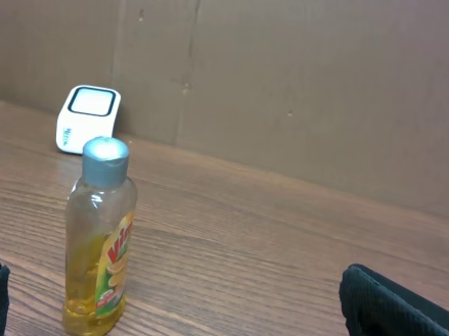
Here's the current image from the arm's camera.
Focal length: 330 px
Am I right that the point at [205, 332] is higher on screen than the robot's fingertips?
No.
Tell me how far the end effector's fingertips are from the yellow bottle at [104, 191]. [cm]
13.8 centimeters from the fingertips.
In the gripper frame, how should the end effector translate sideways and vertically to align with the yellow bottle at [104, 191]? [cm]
Shift 5.2 centimeters left and 4.2 centimeters down.
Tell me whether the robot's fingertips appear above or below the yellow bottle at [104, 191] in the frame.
In the frame, the robot's fingertips are below the yellow bottle at [104, 191].
